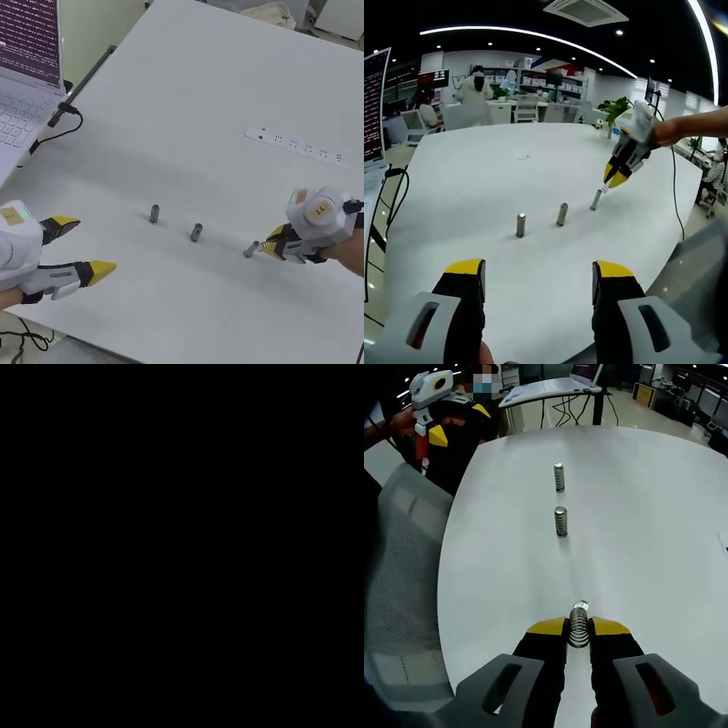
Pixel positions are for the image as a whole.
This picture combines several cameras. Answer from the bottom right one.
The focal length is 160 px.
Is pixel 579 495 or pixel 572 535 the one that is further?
pixel 579 495

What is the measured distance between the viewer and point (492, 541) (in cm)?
25.5

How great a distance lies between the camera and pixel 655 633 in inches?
6.13

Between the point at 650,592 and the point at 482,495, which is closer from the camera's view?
the point at 650,592

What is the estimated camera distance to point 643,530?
0.22 metres

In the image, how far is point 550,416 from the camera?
2.22 m

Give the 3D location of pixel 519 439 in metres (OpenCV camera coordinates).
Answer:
(-0.093, -0.316, 0.402)

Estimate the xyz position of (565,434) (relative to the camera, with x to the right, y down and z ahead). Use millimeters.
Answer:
(41, -327, 385)

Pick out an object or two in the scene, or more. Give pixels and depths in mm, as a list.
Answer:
- spring (578, 618): 118 mm

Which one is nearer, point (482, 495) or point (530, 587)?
point (530, 587)

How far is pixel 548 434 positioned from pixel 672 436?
502 mm

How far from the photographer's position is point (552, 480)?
29.5cm

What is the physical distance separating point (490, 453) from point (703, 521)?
56.2cm

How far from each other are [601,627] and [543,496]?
0.24m

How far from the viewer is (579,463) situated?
0.31 metres

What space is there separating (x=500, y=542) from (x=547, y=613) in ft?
0.43

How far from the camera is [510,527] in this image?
0.26 meters

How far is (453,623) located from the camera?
205 millimetres
